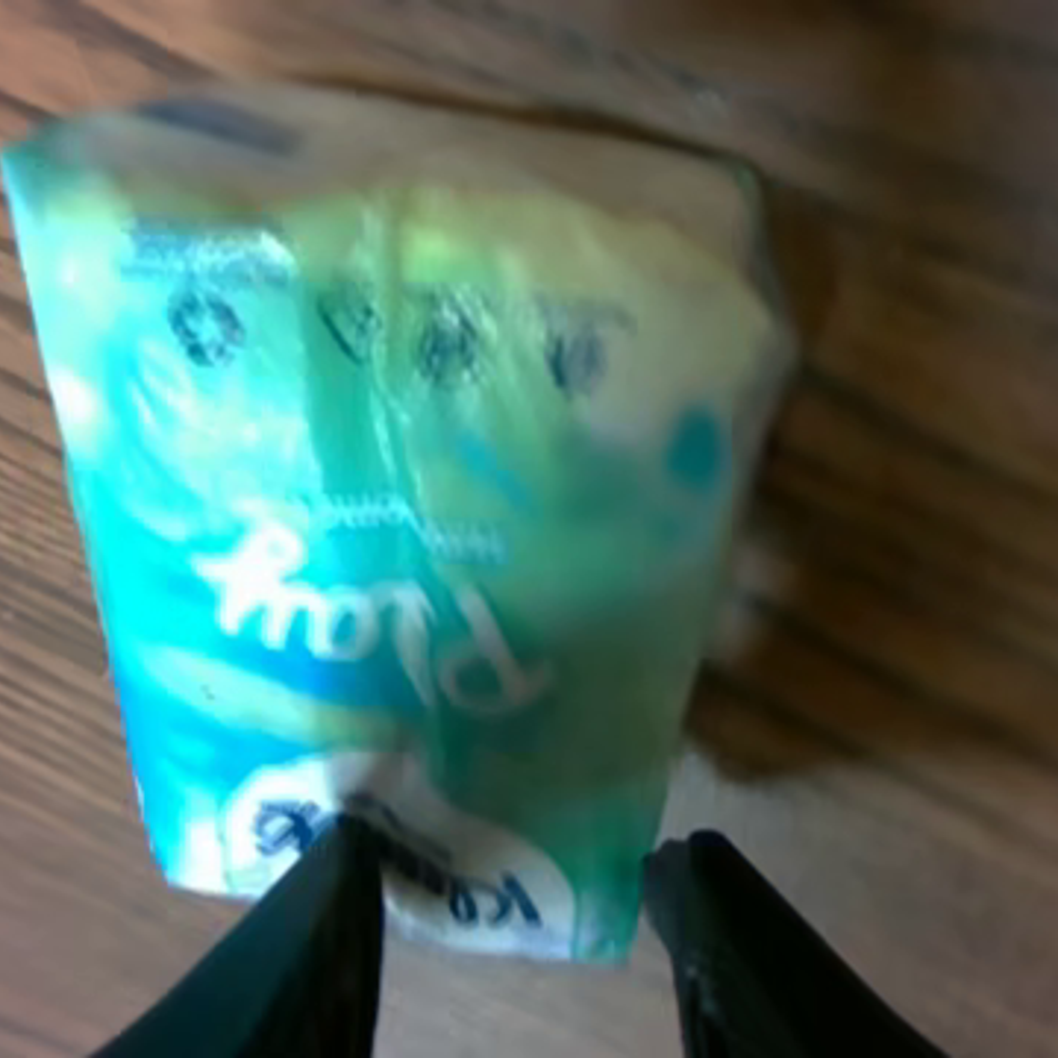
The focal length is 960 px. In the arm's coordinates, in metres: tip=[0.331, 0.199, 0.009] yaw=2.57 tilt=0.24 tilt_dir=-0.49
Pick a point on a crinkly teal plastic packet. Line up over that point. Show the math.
Crinkly teal plastic packet: at (415, 342)
Spot straight below the gripper: (533, 875)
Error right in the picture ≈ -0.007 m
Error up in the picture ≈ 0.055 m
Picture right, in the arm's axes = (cos(yaw), sin(yaw)) = (cos(2.57), sin(2.57)) = (-0.841, 0.541)
Picture up, in the arm's axes = (-sin(yaw), cos(yaw)) = (-0.541, -0.841)
Move = error right · picture right + error up · picture up = -0.007 · (-0.841, 0.541) + 0.055 · (-0.541, -0.841) = (-0.024, -0.050) m
Target = tip + move = (0.331, 0.199) + (-0.024, -0.050) = (0.307, 0.149) m
Length of the move = √((-0.024)² + (-0.050)²) = 0.055 m
Lined up before the move (within 0.02 m)? 0.055 ≥ 0.02, so no
